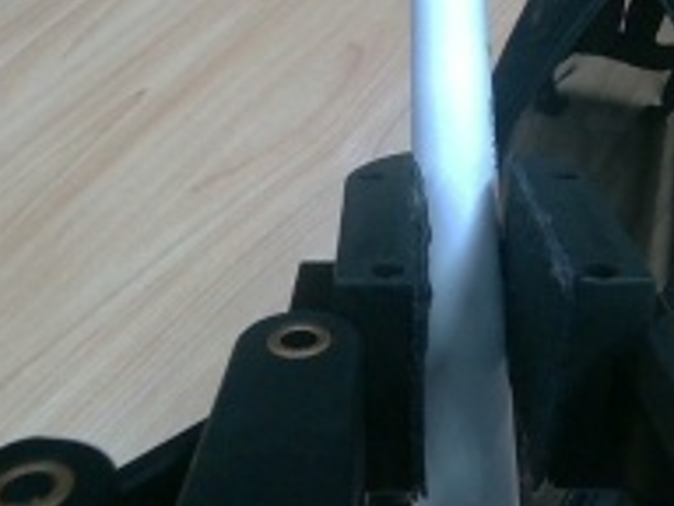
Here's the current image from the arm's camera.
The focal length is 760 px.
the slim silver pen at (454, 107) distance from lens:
10.8 cm
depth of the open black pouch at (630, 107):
29.4 cm
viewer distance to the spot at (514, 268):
9.5 cm
